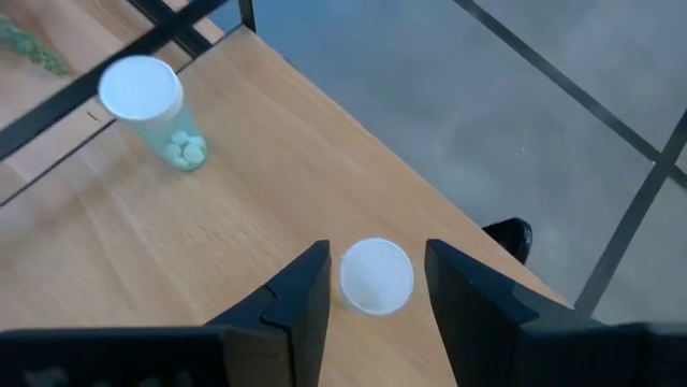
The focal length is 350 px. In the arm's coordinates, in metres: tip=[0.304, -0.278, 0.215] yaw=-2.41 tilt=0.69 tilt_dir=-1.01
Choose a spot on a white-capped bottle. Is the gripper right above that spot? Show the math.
White-capped bottle: at (376, 275)
Spot straight below the gripper: (375, 259)
Offset right in the picture ~ 0.000 m
Offset up in the picture ~ -0.006 m
Picture right, in the arm's axes = (cos(yaw), sin(yaw)) = (cos(-2.41), sin(-2.41)) = (-0.744, -0.668)
Picture up, in the arm's axes = (-sin(yaw), cos(yaw)) = (0.668, -0.744)
Move = offset right * picture right + offset up * picture up = 0.000 * (-0.744, -0.668) + (-0.006) * (0.668, -0.744) = (-0.004, 0.004) m
New position = tip + move = (0.304, -0.278) + (-0.004, 0.004) = (0.300, -0.274) m
Length of the move = sqrt((-0.004)**2 + 0.004**2) = 0.006 m
Lined up (within 0.02 m)? 0.006 < 0.02, so yes
